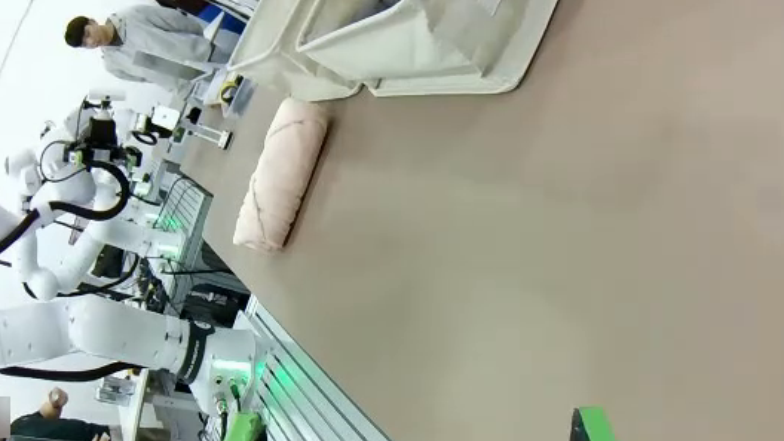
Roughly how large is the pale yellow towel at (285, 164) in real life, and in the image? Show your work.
Actual span ≈ 21.0 cm
Endpoints: (254, 248), (308, 103)
Span in pixels = √((308 − 254)² + (248 − 103)²) = 155 px
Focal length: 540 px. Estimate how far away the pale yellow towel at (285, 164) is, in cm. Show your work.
Depth = focal length × actual span ÷ span in pixels = 540 × 21.0 ÷ 155 = 73.2 cm
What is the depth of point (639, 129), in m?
0.340
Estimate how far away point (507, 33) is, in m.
0.427
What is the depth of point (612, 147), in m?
0.354
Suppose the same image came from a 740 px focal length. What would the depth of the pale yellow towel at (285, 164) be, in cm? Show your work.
Depth = focal length × actual span ÷ span in pixels = 740 × 21.0 ÷ 155 = 100.3 cm
